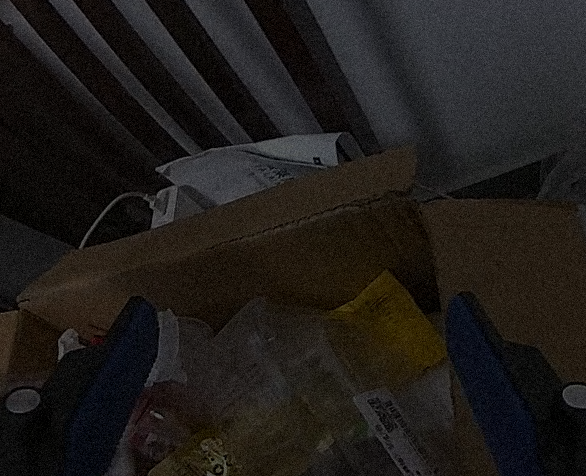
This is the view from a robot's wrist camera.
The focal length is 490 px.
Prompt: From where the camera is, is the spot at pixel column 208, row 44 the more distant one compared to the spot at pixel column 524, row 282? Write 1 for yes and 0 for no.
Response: 1

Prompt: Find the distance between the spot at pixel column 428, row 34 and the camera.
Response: about 52 cm

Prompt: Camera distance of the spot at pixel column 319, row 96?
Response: about 39 cm

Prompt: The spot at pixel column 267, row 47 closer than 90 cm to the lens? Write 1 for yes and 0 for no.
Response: 1

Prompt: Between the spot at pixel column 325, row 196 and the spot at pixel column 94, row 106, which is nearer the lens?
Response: the spot at pixel column 325, row 196

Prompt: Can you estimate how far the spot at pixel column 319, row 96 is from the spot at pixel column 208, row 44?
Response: about 10 cm

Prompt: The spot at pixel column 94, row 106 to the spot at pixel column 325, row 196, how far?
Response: about 28 cm

